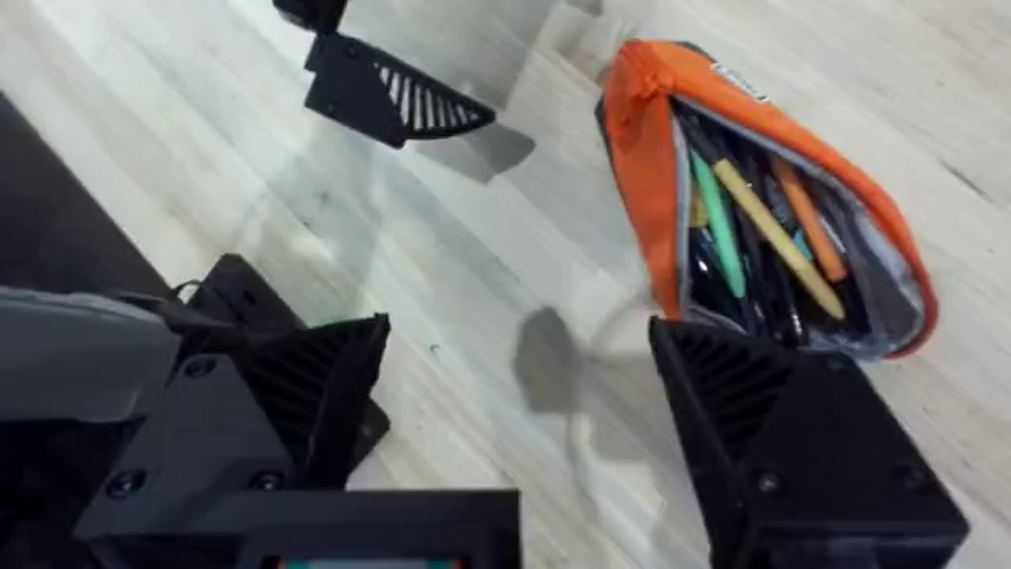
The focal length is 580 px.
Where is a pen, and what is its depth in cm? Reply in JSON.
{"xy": [819, 291], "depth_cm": 32.4}
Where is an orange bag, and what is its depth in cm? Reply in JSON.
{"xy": [661, 73], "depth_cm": 30.3}
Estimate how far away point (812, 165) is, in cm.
28.9
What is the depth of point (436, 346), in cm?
43.9
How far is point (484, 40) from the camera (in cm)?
42.8
